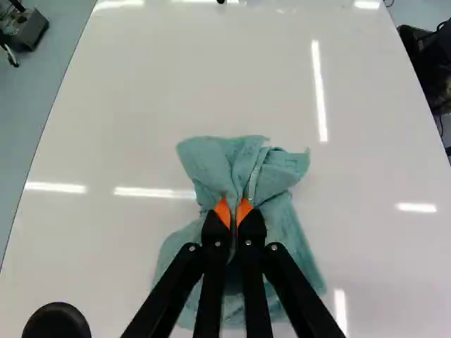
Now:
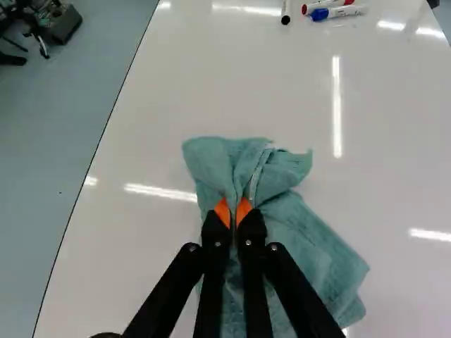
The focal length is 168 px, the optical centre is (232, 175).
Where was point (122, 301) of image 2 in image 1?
[70, 271]
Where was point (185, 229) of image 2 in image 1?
[125, 203]
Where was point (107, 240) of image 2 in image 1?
[54, 220]
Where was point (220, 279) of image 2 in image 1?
on the gripper
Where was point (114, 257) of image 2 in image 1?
[61, 234]
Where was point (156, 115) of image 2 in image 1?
[94, 101]
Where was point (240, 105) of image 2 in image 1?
[176, 83]
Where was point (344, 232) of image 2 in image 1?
hidden
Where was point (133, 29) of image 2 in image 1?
hidden
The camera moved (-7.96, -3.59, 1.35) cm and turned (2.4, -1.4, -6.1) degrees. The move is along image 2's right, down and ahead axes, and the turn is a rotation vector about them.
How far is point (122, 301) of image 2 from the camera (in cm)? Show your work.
Match in image 1: (70, 271)
Lens distortion: too large to triangulate
Depth ≈ 18.1 cm
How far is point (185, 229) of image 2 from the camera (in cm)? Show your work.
Match in image 1: (125, 203)
Lens distortion: small
Without the rotation = (125, 203) rotated by (-2.4, 1.4, 6.1) degrees = (127, 199)
Shift in x = 127 - 185 = -58 px
Pixels from centre = 127 - 232 = -105 px
Depth = (focal length × move right - pixels from centre × move ahead) / shift = (168 × (-7.96) - (-105) × 1.35) / (-58) = (-1337.28 - (-141.75)) / (-58) = -1195.53 / (-58) = 20.6 cm
